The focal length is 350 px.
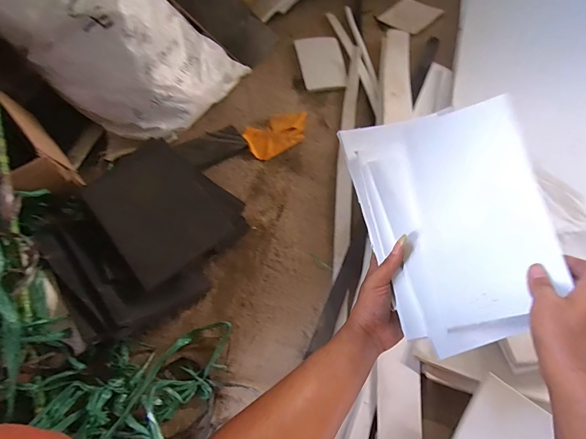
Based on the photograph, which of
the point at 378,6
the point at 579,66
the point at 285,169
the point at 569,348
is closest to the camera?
the point at 569,348

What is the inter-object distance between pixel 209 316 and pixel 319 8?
116.1 centimetres

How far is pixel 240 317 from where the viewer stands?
74.7 centimetres

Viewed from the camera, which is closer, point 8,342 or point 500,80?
point 8,342

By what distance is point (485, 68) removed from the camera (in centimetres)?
119.6

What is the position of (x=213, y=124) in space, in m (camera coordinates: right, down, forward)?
(-0.225, -0.278, 1.036)

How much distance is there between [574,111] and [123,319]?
1362mm

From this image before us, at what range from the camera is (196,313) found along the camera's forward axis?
2.465 ft

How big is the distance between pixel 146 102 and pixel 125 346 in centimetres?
57.0

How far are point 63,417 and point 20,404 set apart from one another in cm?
7.1

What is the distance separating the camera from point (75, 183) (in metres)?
0.824

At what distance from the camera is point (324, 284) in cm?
76.7

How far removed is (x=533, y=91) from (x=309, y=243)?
96.5cm

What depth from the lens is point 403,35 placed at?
1.182m

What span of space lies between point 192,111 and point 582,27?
135.2cm

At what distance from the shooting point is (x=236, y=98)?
1092 millimetres

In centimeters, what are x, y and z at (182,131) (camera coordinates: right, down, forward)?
(-30.1, -24.4, 99.0)

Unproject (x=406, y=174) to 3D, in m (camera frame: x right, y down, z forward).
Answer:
(0.157, -0.062, 0.466)

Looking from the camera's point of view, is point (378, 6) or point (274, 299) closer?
point (274, 299)

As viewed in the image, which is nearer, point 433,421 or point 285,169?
point 433,421

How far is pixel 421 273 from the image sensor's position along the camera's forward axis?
438 millimetres

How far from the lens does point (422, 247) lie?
17.50 inches

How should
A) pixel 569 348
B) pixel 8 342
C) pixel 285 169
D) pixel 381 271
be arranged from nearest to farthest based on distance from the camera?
pixel 569 348 < pixel 381 271 < pixel 8 342 < pixel 285 169
